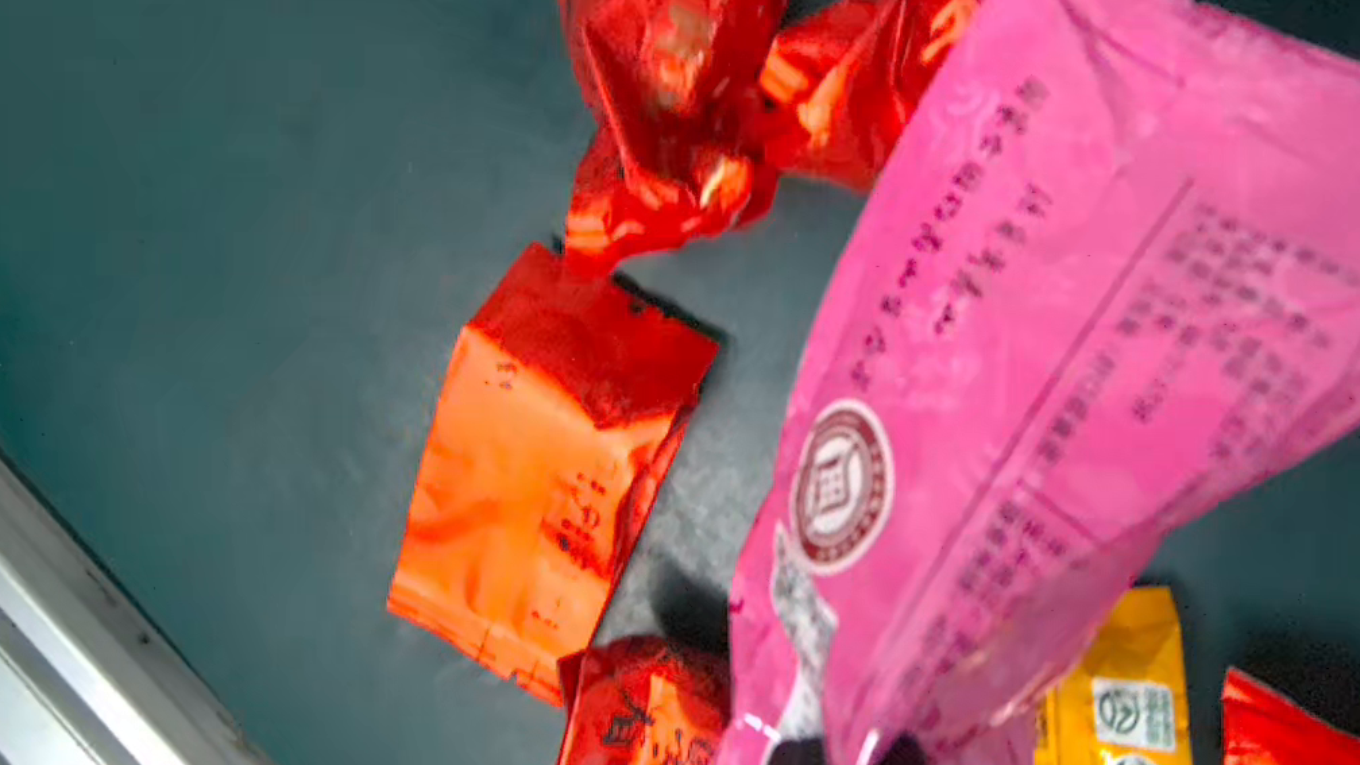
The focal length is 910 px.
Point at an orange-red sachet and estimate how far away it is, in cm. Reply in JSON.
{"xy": [575, 371], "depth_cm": 21.5}
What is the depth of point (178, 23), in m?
0.249
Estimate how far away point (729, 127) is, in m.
0.203
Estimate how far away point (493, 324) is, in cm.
21.8
